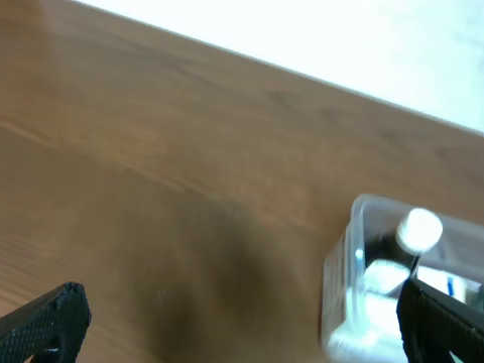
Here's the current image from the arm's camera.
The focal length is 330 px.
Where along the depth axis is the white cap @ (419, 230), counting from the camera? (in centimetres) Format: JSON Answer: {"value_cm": 27.1}
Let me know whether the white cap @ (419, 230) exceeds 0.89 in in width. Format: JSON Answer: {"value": true}
